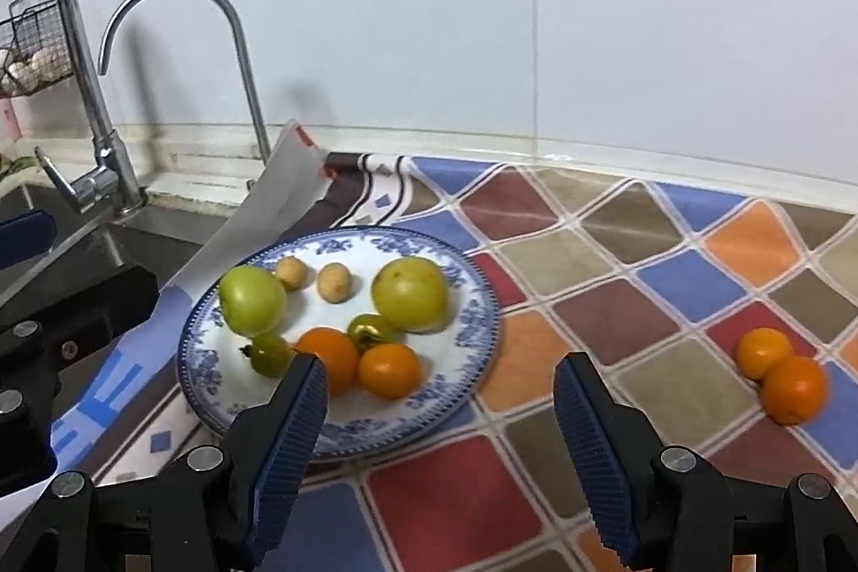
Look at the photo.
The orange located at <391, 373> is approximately 4 centimetres in width.
